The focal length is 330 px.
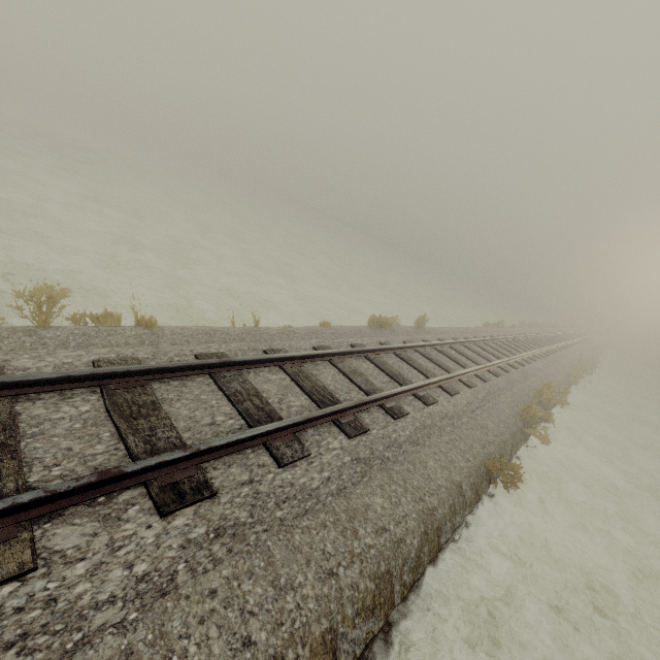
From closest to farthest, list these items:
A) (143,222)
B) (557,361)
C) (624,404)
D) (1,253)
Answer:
(1,253)
(143,222)
(557,361)
(624,404)

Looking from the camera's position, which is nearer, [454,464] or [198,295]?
[454,464]

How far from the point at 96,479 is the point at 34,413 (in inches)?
50.3

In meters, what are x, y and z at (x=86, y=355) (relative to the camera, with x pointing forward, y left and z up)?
(4.51, 3.33, -0.35)

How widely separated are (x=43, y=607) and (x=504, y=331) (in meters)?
25.3

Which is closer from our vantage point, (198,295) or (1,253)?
(1,253)

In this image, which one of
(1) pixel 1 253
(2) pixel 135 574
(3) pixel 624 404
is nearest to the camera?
(2) pixel 135 574

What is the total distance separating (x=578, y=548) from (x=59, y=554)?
921cm

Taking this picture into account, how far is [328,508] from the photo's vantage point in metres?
4.02

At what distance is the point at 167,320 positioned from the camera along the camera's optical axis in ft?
28.3

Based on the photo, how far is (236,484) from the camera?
364 centimetres

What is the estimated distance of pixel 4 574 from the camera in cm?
224

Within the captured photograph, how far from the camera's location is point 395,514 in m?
4.38

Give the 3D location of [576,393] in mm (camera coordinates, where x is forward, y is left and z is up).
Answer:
(19891, -14887, -3823)

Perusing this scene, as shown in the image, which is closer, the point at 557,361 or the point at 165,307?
the point at 165,307

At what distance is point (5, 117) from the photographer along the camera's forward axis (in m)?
24.0

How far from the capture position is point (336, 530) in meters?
3.80

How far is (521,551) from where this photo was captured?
634cm
